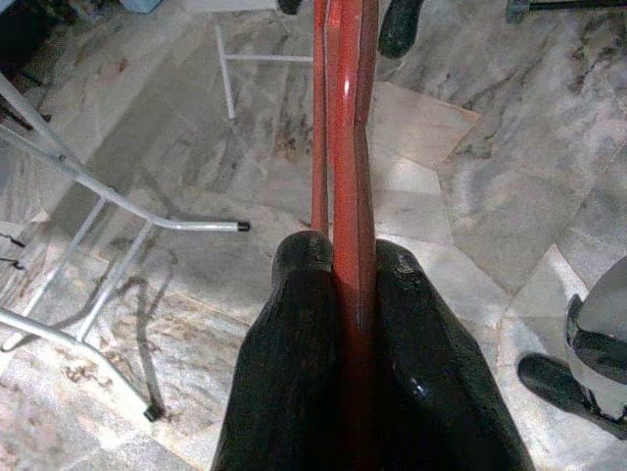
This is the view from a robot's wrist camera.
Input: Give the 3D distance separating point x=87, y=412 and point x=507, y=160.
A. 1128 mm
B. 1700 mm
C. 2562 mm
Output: A
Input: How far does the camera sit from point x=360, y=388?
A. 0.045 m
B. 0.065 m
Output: B
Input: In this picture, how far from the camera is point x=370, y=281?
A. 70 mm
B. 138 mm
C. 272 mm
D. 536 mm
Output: A
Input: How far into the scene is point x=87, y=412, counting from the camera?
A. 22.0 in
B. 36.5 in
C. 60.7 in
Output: B
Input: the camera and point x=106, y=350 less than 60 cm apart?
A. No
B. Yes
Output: A
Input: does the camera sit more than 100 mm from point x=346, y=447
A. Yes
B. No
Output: B
